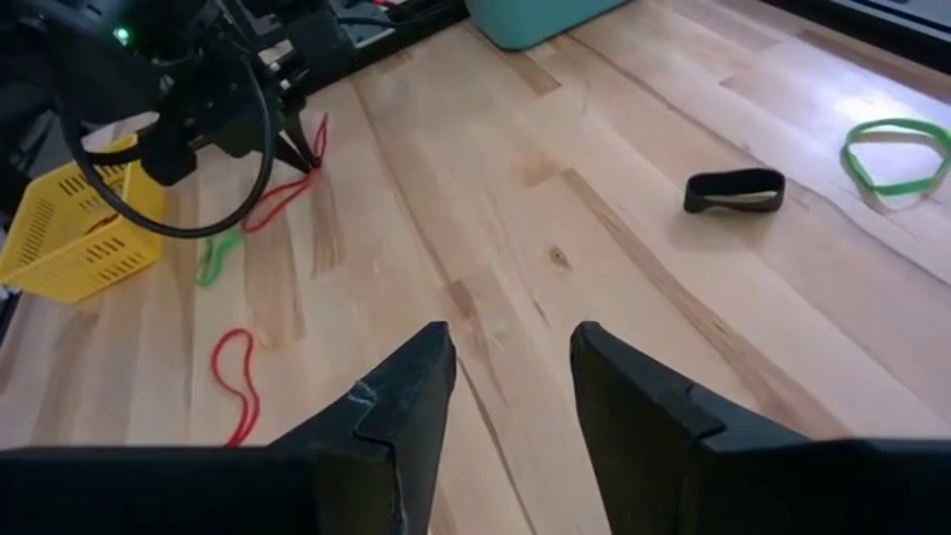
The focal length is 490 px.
the yellow basket at (75, 250) offset left or right of the gripper:
13 inches left
gripper tip distance to the teal basket at (520, 23):
16 inches
the yellow basket at (75, 250) along-axis offset from fingertips:
10 inches
